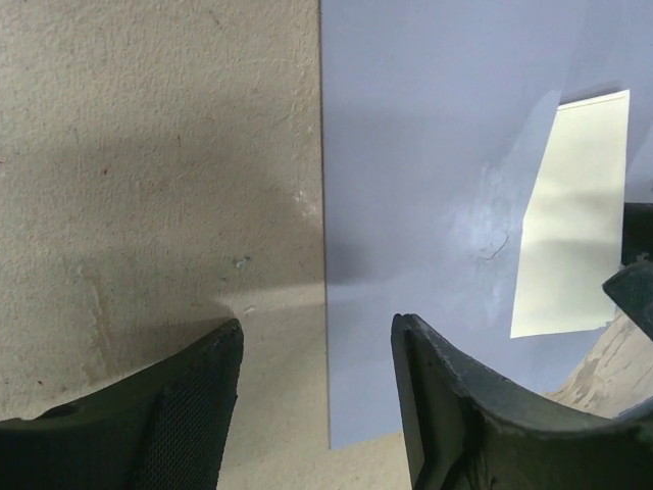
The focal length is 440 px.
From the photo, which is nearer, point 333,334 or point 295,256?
point 295,256

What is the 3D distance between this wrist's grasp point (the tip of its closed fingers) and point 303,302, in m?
0.014

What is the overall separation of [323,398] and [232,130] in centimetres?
12.0

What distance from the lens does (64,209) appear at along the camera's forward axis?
11.2 cm

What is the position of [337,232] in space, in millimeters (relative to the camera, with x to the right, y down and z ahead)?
(4, -4, 153)

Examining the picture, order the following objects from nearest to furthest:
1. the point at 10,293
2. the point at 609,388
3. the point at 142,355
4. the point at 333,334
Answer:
the point at 10,293 → the point at 142,355 → the point at 333,334 → the point at 609,388

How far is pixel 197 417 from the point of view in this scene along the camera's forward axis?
0.099 metres

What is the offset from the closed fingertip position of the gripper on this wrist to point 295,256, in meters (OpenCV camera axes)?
(-0.009, -0.022, 0.001)

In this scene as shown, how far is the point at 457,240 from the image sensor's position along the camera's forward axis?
18.3cm

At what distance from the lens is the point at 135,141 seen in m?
0.112

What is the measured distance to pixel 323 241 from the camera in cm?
15.2

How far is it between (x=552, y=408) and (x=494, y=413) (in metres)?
0.013

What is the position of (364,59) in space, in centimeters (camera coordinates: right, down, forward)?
(1.2, -5.5, 13.0)

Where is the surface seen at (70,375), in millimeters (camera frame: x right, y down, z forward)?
(-75, 38, 131)

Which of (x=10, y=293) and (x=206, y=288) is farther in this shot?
(x=206, y=288)

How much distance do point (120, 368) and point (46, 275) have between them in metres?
0.038

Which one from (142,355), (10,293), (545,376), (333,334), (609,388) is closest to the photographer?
(10,293)

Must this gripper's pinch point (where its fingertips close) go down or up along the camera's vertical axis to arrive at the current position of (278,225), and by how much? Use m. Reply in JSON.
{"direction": "up", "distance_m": 0.032}

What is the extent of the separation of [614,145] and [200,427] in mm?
196

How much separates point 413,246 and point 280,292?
5.7cm

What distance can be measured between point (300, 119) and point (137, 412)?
0.089m

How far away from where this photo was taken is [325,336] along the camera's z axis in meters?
0.172

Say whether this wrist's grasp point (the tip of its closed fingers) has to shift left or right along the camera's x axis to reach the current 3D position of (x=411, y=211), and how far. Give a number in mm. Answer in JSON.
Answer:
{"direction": "right", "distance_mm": 33}

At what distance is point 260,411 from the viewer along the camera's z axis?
0.570 feet

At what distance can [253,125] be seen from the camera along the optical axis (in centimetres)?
12.4

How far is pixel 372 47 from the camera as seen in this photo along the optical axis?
130 millimetres

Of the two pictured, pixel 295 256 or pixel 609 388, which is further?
pixel 609 388
